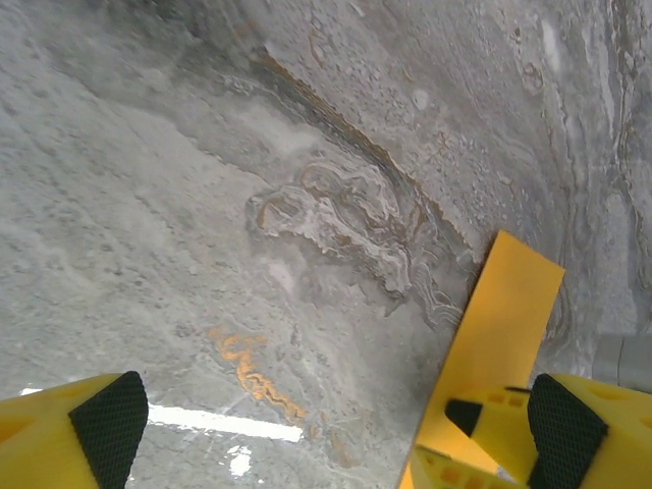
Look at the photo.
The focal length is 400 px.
i need the depth for the marble table near (204, 204) -> Around 6.4 inches
I'm checking: the sheet near (505, 336) further than 8 inches from the camera? True or false? -> True
Is the spot at pixel (36, 41) nearer the camera than the spot at pixel (366, 210), or is it the reverse? -> The spot at pixel (36, 41)
From where this photo was taken, how far away is the spot at pixel (127, 172)? -> Around 5.8 inches
What distance is there between the sheet near (505, 336) and the marble table near (204, 204)? -> Around 8.7 inches
